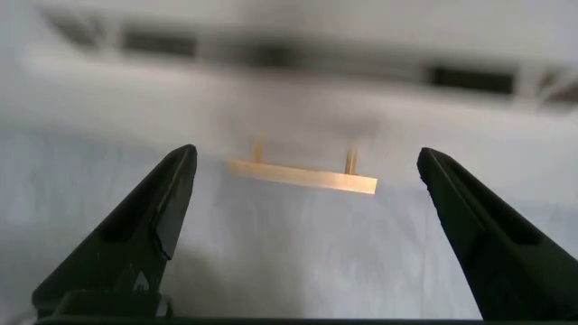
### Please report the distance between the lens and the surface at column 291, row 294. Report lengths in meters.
I'd estimate 0.706 m.

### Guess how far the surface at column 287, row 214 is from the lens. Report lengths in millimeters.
Depth: 723 mm.

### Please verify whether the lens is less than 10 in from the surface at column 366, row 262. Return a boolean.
False

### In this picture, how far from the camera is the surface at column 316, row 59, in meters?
It's 0.213 m away.

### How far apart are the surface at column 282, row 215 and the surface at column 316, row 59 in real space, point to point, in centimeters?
Close to 55.0 cm.

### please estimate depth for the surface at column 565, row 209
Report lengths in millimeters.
That's 713 mm.

